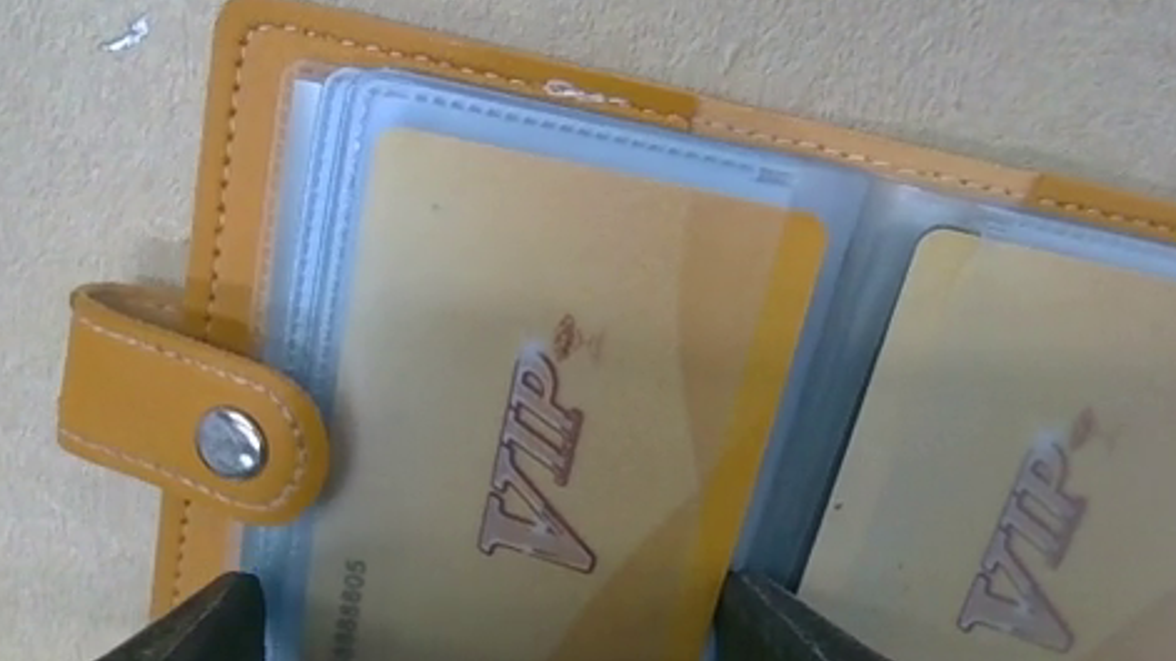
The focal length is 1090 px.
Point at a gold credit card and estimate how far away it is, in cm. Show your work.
Position in the image: (578, 298)
Edges: (334, 428), (745, 512)
Span in pixels = √((745 - 334)² + (512 - 428)²) = 419 px
Physical span ≈ 5.4 cm
Distance from the camera = focal length × physical span / span in pixels = 1090 × 5.4 / 419 = 14.0 cm
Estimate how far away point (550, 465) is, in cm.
14.0
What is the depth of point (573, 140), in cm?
12.5
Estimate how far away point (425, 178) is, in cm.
12.9
